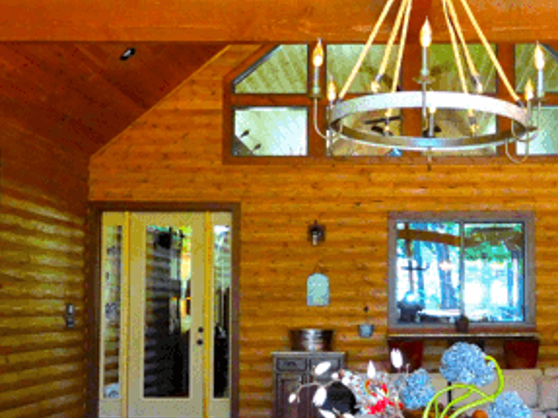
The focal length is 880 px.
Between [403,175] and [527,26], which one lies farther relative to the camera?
[403,175]

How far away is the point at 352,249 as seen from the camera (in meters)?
8.95

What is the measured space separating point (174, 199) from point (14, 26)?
3749 mm

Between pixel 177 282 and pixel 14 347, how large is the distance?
7.02 feet

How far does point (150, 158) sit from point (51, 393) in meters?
2.50

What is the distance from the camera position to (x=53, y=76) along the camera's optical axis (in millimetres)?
7408

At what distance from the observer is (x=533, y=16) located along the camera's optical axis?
17.7 feet

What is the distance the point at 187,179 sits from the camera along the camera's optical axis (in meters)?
9.24

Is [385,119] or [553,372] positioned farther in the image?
[553,372]

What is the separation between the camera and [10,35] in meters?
5.66

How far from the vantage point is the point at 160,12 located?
223 inches

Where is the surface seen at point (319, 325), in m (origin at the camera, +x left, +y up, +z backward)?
(-0.42, -1.18, -8.94)

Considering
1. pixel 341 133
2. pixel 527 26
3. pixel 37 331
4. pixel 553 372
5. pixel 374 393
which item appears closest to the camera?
pixel 374 393

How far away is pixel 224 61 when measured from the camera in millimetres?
9267

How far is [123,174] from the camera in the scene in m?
9.34

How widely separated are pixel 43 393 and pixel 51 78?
2.85 m

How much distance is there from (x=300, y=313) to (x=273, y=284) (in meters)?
0.41

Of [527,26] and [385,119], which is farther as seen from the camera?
[527,26]

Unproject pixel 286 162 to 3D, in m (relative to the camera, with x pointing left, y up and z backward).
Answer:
(-0.09, 0.47, -9.10)

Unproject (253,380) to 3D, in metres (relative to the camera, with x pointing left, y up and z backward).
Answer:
(0.25, -1.74, -9.02)

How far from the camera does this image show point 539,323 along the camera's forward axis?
865 centimetres

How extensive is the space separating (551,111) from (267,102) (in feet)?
9.57

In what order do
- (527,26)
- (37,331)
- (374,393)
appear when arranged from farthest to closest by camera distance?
1. (37,331)
2. (527,26)
3. (374,393)
